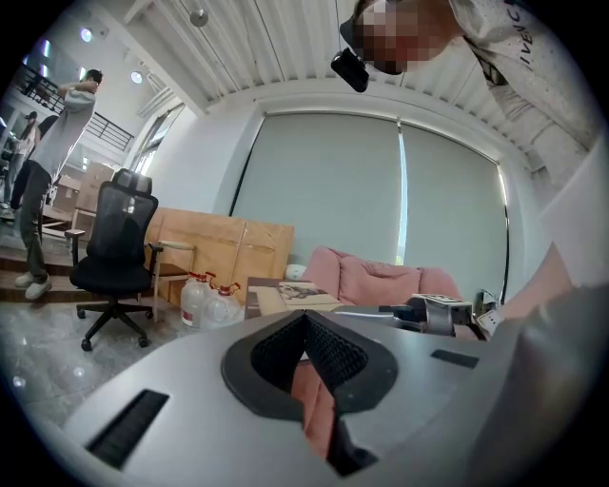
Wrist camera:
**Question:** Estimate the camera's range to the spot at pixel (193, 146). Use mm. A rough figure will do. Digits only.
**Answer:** 1463

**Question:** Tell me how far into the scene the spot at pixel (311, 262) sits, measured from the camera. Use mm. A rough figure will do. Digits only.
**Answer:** 535

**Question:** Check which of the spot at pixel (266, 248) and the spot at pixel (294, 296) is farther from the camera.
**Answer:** spot at pixel (266, 248)

